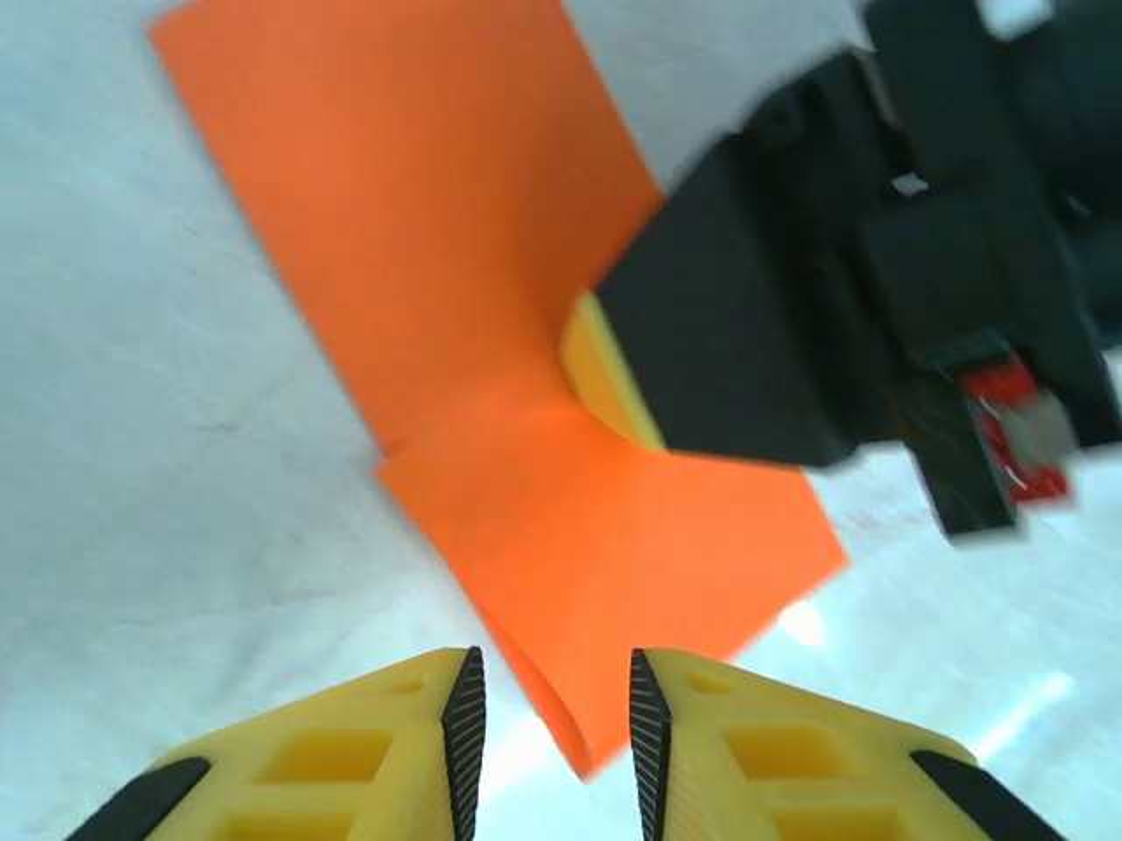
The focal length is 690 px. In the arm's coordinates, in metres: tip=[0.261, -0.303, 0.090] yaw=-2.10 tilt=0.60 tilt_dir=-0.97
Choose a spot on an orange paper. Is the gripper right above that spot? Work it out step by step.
Orange paper: at (430, 162)
Spot straight below the gripper: (468, 596)
Error right in the image ~ -0.009 m
Error up in the image ~ 0.103 m
Image right, in the arm's axes = (cos(yaw), sin(yaw)) = (cos(-2.10), sin(-2.10)) = (-0.505, -0.863)
Image up, in the arm's axes = (-sin(yaw), cos(yaw)) = (0.863, -0.505)
Move = error right * image right + error up * image up = -0.009 * (-0.505, -0.863) + 0.103 * (0.863, -0.505) = (0.093, -0.044) m
Goal = tip + move = (0.261, -0.303) + (0.093, -0.044) = (0.354, -0.347) m
Distance to move = sqrt(0.093**2 + (-0.044)**2) = 0.103 m
Lined up (within 0.02 m)? 0.103 >= 0.02, so no
